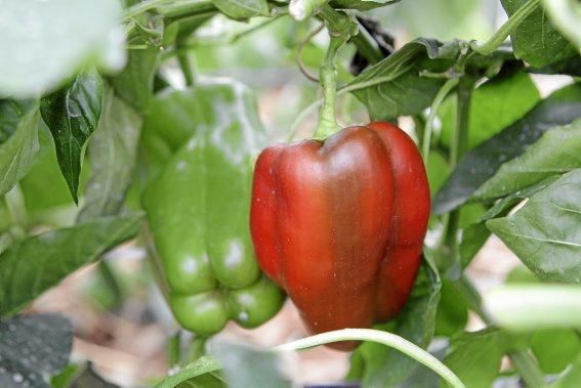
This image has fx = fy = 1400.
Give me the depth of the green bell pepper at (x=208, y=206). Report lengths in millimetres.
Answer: 689 millimetres.
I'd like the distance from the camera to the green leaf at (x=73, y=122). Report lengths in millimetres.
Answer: 556 millimetres.
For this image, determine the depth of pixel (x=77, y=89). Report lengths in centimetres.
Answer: 55.6 centimetres.
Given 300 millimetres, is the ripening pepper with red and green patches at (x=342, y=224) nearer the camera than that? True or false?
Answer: False.
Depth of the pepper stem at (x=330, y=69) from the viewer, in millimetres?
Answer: 588 millimetres.
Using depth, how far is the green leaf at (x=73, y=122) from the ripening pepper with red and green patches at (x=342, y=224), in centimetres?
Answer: 11.6 centimetres.
